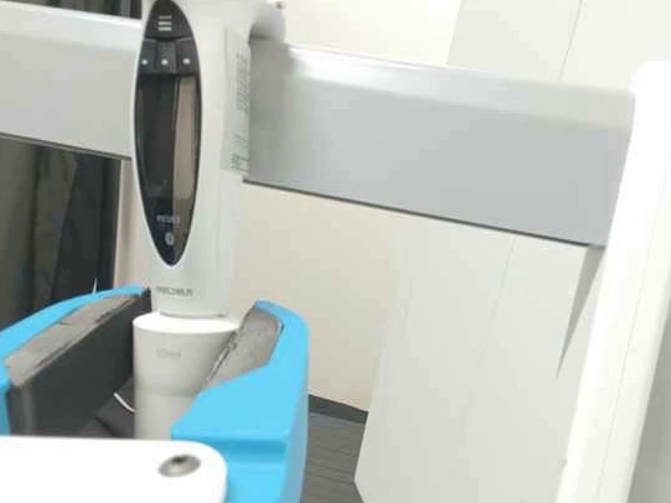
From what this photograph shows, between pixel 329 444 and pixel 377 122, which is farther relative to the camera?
pixel 329 444

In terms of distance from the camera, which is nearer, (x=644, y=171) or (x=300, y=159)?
(x=644, y=171)

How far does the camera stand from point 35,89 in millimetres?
212

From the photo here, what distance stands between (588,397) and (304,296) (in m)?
0.920

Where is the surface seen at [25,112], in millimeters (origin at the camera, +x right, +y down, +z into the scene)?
(-117, -53, 213)

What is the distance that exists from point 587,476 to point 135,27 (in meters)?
0.216

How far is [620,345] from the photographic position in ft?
0.532

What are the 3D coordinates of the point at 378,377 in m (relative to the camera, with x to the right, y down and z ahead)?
(0.039, 0.112, 0.475)

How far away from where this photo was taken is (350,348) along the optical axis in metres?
1.058

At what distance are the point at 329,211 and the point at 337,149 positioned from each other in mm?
848

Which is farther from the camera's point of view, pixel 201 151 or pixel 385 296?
pixel 385 296

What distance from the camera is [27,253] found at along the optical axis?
106.2 centimetres

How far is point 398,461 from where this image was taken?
0.413 metres

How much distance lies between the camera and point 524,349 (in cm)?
28.3

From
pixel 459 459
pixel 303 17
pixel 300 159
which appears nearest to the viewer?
pixel 300 159

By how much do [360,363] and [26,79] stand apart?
905mm

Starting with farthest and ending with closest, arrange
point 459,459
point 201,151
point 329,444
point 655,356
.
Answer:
point 329,444 > point 459,459 > point 655,356 > point 201,151

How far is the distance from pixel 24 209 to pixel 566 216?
42.81 inches

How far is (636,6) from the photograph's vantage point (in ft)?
0.791

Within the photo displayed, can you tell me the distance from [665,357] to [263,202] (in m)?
0.911

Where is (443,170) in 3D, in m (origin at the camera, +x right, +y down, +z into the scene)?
(0.036, -0.027, 0.181)

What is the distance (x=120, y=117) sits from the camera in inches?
8.06

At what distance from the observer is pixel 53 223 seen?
108.8 cm
